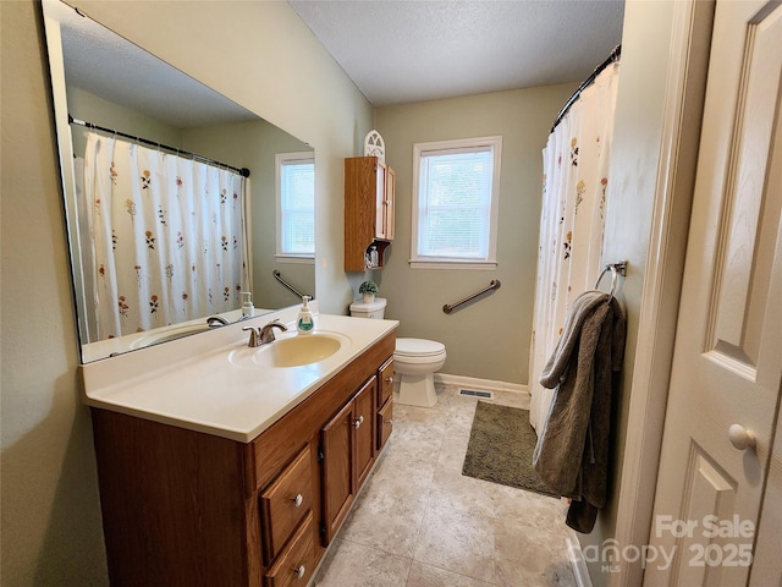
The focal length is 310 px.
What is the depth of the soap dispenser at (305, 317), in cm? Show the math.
Edges: (305, 295), (305, 333)
True size ≈ 19.1 cm
Apparent size = 333 - 295 = 38 px
Depth = focal length × true size / apparent size = 310 × 19.1 / 38 = 155.8 cm
